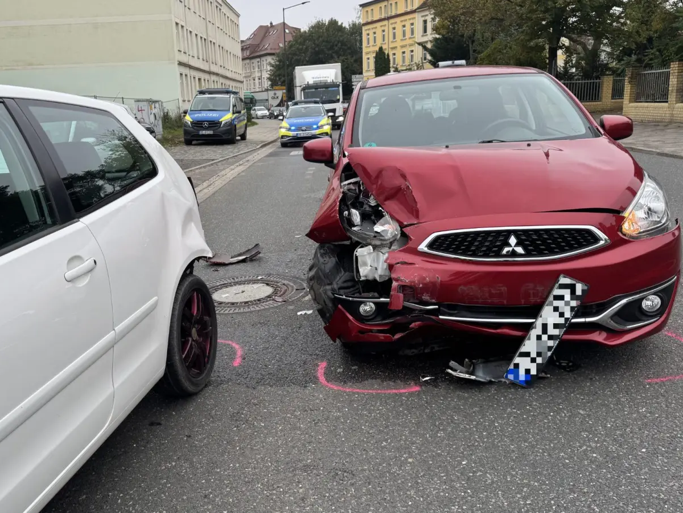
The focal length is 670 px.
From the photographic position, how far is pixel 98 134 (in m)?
3.11

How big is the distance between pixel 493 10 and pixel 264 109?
38084 mm

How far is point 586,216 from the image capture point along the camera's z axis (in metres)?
3.29

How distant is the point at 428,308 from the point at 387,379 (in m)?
0.57

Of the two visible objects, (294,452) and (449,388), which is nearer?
(294,452)

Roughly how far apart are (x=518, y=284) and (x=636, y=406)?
806 millimetres

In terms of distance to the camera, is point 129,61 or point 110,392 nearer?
point 110,392

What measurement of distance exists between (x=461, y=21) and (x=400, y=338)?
141ft

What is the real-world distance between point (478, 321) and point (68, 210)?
1.92 meters

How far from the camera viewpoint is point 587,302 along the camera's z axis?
10.7ft

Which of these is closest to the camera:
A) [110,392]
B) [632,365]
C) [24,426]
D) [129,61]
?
[24,426]

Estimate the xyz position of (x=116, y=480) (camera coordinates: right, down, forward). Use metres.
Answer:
(-0.93, 0.92, 2.73)

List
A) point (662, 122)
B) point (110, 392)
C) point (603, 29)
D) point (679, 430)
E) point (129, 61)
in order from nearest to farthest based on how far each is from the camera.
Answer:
point (110, 392) < point (679, 430) < point (662, 122) < point (603, 29) < point (129, 61)

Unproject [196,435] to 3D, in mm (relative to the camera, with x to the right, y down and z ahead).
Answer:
(-669, 827, 3078)

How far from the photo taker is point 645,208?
3480 mm

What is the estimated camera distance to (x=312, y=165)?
58.0ft

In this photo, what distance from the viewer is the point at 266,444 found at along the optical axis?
2979 mm

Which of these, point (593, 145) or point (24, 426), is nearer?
point (24, 426)

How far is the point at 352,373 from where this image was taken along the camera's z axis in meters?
3.75

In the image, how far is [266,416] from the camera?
10.7ft

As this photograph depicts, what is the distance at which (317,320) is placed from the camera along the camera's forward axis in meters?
4.67

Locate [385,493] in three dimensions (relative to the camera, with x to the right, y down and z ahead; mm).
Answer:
(167, 902, 2586)

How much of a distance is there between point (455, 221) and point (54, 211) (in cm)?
182
